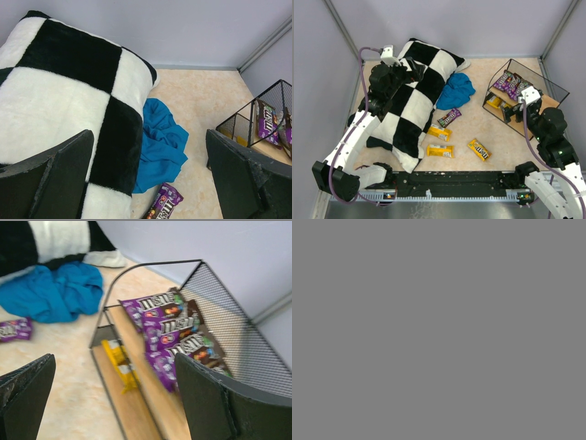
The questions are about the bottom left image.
- fingertip approach offset of the yellow bag at pixel column 120, row 363: 14 cm
